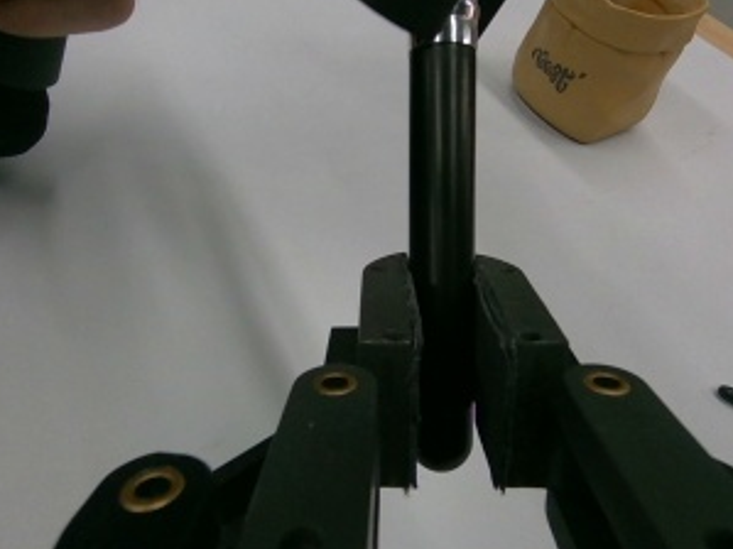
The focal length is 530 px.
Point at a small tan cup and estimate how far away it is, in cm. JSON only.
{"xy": [611, 33], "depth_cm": 26.1}
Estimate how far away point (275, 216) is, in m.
0.245
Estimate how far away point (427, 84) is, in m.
0.083
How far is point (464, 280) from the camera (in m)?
0.086
